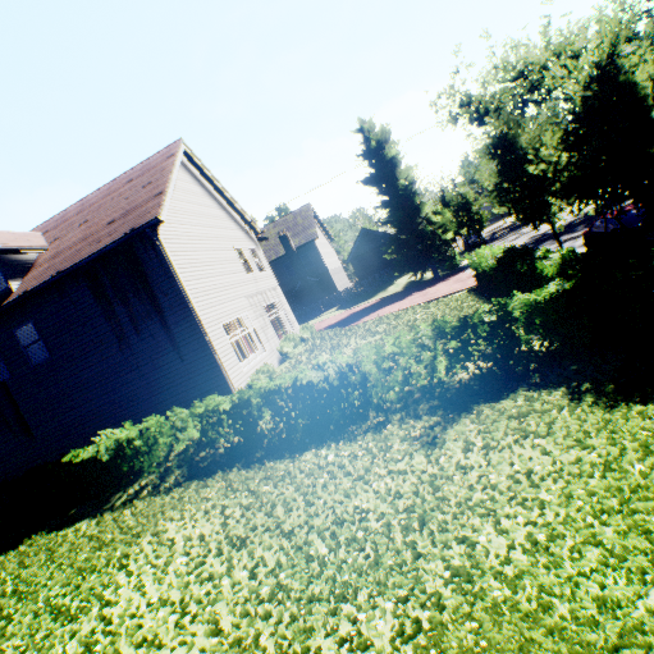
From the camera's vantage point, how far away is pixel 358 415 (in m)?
9.91

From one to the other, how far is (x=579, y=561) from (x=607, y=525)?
1.95ft

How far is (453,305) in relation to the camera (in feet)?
63.4

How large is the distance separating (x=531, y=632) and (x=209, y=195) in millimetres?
20123

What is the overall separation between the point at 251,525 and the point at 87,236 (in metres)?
13.7

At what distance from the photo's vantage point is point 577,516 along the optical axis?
4748 millimetres

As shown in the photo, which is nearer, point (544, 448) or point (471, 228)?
point (544, 448)

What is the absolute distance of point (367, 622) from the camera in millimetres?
4324

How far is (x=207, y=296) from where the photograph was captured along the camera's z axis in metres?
15.5

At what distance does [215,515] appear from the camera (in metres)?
7.73

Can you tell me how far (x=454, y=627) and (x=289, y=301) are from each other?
39.4m

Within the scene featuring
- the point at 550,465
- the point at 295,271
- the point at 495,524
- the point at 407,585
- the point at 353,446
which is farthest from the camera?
the point at 295,271

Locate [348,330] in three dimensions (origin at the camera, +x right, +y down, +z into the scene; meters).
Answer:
(1.18, 0.13, 22.13)

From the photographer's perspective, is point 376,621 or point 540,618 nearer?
point 540,618

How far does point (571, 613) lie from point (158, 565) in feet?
18.9

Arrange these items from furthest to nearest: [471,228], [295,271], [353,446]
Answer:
[295,271] > [471,228] > [353,446]

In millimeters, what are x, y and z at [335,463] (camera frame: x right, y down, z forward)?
(173, 2579, 8032)

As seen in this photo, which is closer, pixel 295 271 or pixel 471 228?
pixel 471 228

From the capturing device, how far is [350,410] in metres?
9.97

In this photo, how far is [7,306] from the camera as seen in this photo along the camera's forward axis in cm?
1505

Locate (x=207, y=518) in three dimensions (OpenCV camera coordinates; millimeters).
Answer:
(-2158, 3447, 7720)

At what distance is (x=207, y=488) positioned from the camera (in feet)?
30.1

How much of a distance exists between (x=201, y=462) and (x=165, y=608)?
17.0ft
